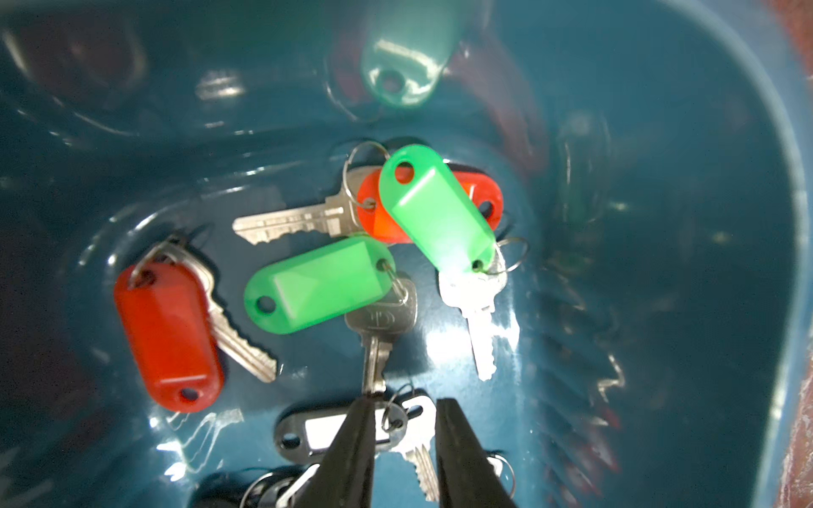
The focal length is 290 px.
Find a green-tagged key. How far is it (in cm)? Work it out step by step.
Position in the image: (326, 282)
Endpoints: (246, 310), (393, 260)
Size in the image = √((393 - 246)² + (310 - 260)²) = 155 px
True size ≈ 4.9 cm
Depth = focal length × true size / size in the image = 290 × 4.9 / 155 = 9.2 cm
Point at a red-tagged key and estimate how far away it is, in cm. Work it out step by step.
Position in the image: (162, 305)
Endpoints: (151, 262), (186, 412)
Size in the image = √((186 - 151)² + (412 - 262)²) = 154 px
True size ≈ 4.8 cm
Depth = focal length × true size / size in the image = 290 × 4.8 / 154 = 9.0 cm
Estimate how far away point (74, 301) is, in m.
0.078
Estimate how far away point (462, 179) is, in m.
0.091
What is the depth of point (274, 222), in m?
0.086
